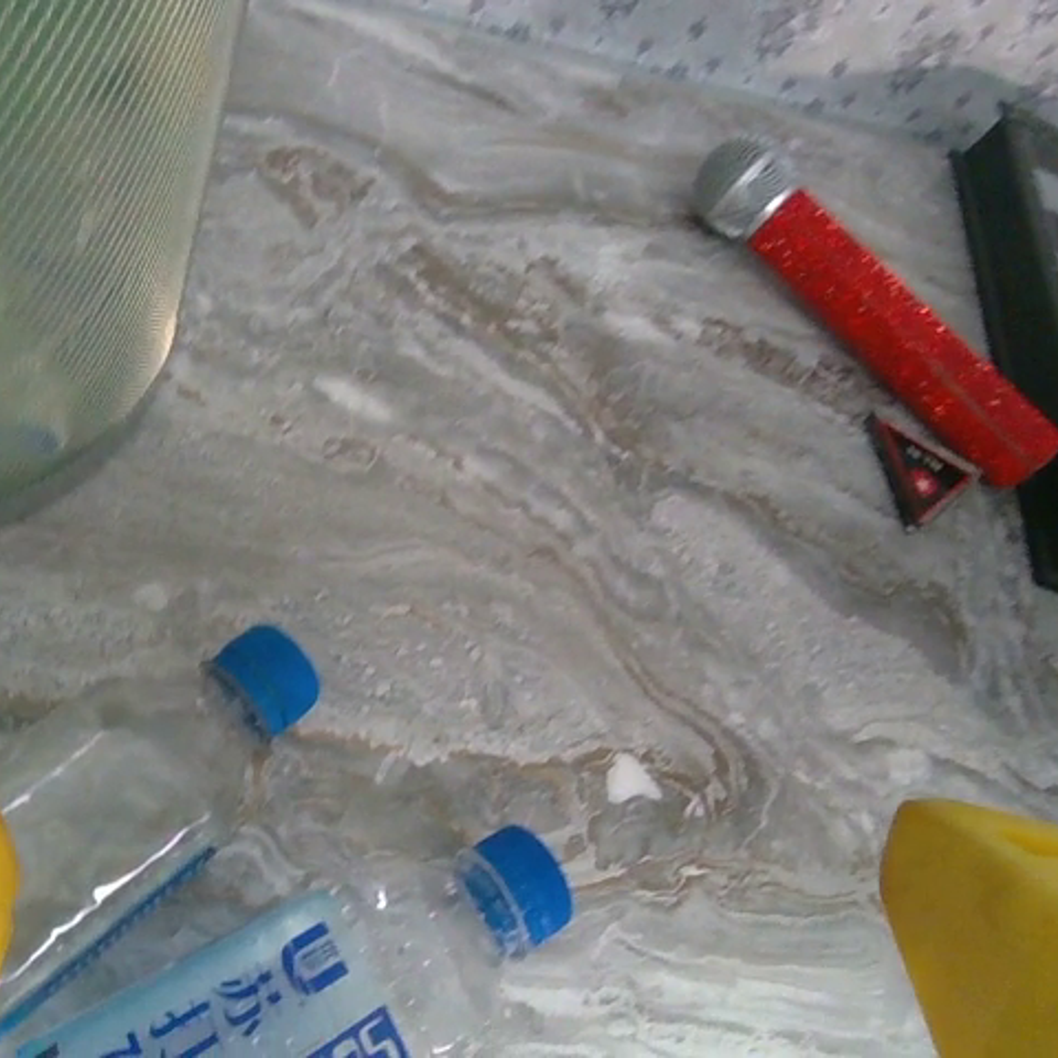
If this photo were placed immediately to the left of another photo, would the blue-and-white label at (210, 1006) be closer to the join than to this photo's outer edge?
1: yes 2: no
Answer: 2
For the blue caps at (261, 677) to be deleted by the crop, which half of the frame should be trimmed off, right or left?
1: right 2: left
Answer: 2
